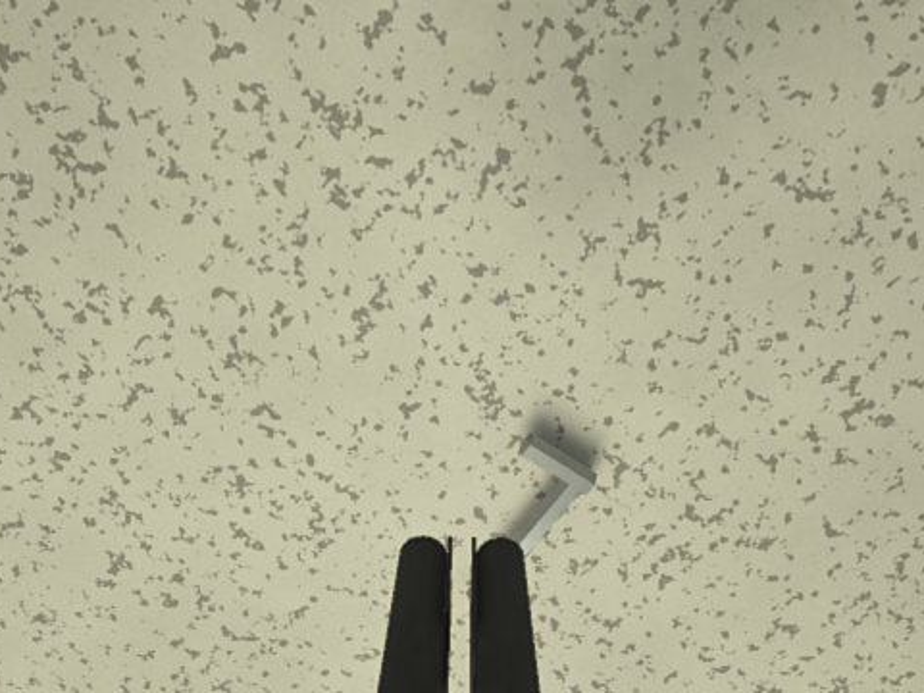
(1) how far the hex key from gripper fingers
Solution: 0.053 meters
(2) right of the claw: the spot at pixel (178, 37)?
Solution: no
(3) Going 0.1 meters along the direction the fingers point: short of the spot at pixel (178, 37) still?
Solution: no
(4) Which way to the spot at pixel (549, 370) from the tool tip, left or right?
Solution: right
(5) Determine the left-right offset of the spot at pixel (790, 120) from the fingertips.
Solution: right by 0.060 meters
